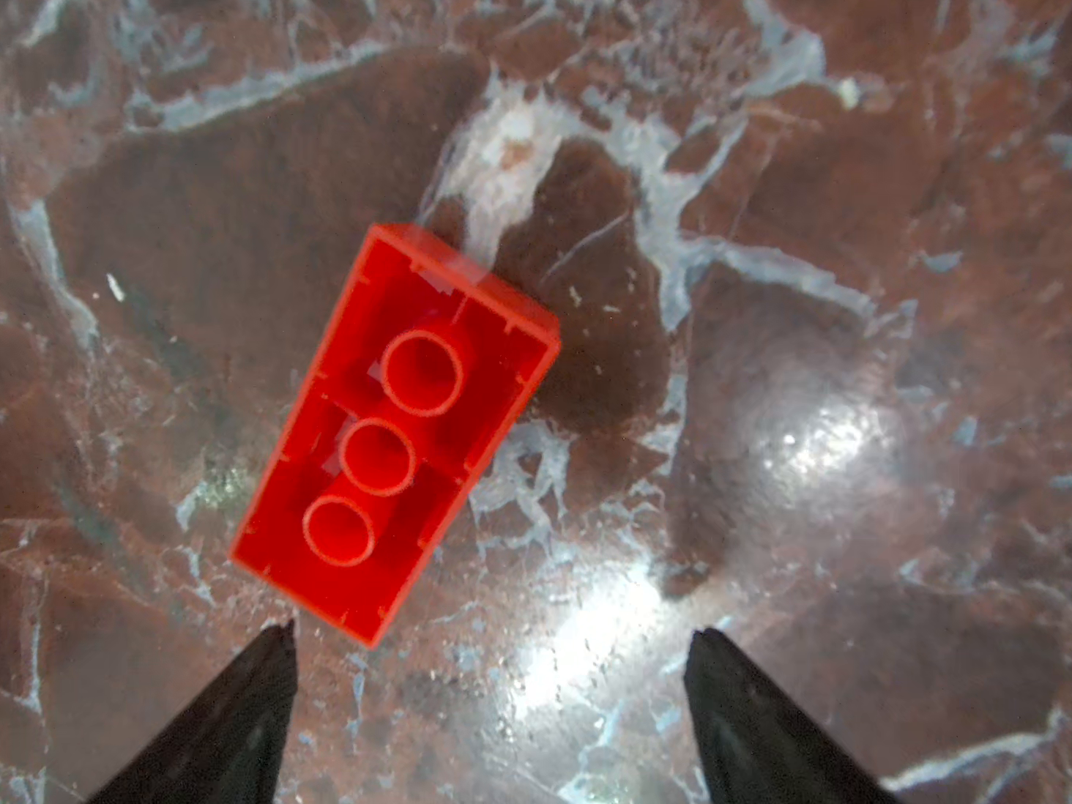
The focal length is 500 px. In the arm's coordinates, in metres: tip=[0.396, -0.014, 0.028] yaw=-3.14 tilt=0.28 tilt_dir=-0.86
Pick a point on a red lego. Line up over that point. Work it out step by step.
Red lego: at (400, 435)
Where the gripper would land: (493, 586)
Error right in the picture ≈ -0.012 m
Error up in the picture ≈ 0.042 m
Picture right, in the arm's axes = (cos(yaw), sin(yaw)) = (cos(-3.14), sin(-3.14)) = (-1.000, -0.002)
Picture up, in the arm's axes = (-sin(yaw), cos(yaw)) = (0.002, -1.000)
Move = error right × picture right + error up × picture up = -0.012 × (-1.000, -0.002) + 0.042 × (0.002, -1.000) = (0.012, -0.042) m
New position = tip + move = (0.396, -0.014) + (0.012, -0.042) = (0.408, -0.056) m
Length of the move = √(0.012² + (-0.042)²) = 0.044 m
Lined up to begin with (within 0.02 m)? 0.044 ≥ 0.02, so no
